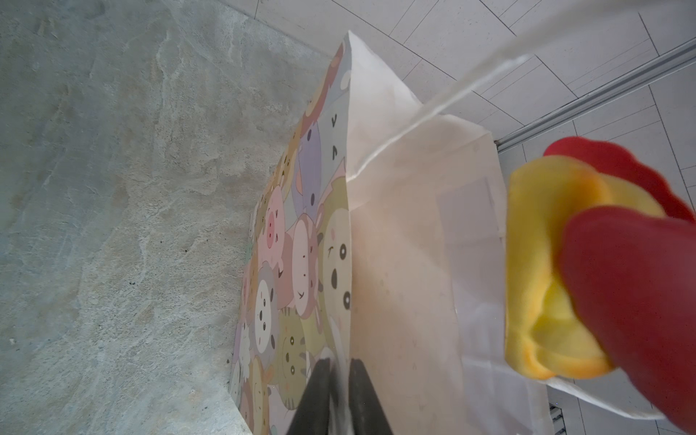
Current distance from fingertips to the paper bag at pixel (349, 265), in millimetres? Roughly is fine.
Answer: 41
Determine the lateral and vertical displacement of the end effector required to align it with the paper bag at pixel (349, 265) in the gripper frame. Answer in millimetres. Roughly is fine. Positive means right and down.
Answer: [5, -40]
